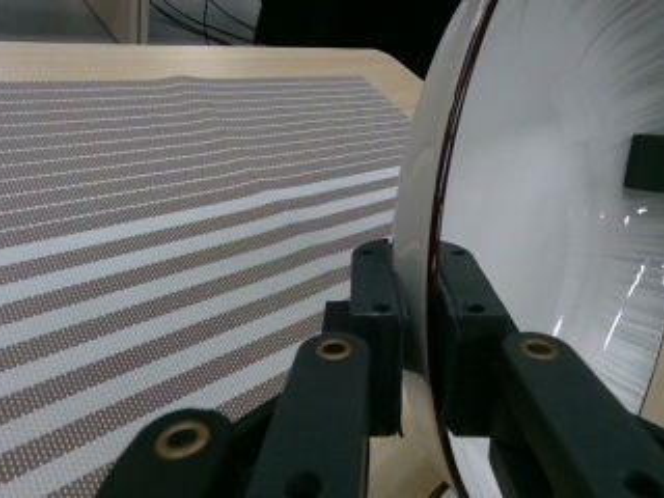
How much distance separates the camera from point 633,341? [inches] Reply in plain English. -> In this image, the depth of point 633,341 is roughly 7.0 inches.
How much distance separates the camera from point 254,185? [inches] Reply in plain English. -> In this image, the depth of point 254,185 is roughly 13.1 inches.
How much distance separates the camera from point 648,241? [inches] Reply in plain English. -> In this image, the depth of point 648,241 is roughly 7.3 inches.
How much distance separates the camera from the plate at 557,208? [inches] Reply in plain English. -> In this image, the depth of the plate at 557,208 is roughly 6.8 inches.
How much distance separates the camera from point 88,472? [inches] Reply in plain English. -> In this image, the depth of point 88,472 is roughly 7.2 inches.
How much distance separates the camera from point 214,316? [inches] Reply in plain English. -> In this image, the depth of point 214,316 is roughly 9.8 inches.
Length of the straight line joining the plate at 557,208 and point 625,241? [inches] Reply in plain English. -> The distance of the plate at 557,208 from point 625,241 is about 1.6 inches.
